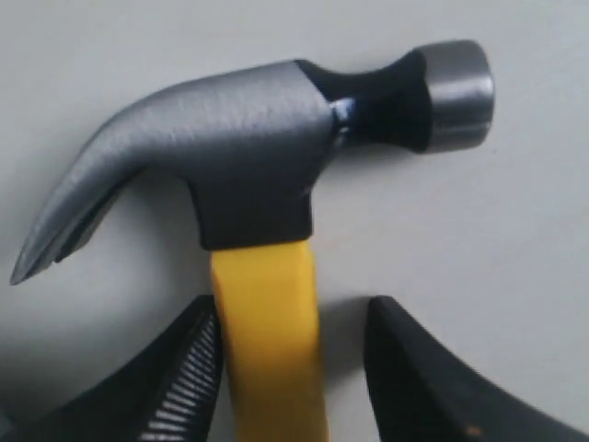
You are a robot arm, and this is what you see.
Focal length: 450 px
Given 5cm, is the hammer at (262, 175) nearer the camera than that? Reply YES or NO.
NO
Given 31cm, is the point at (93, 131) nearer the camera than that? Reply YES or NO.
YES
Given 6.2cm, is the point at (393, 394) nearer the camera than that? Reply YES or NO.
NO
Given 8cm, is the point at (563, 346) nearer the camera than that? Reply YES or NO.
NO
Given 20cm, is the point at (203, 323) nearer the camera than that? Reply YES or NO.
YES
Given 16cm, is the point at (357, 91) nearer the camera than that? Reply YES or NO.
YES
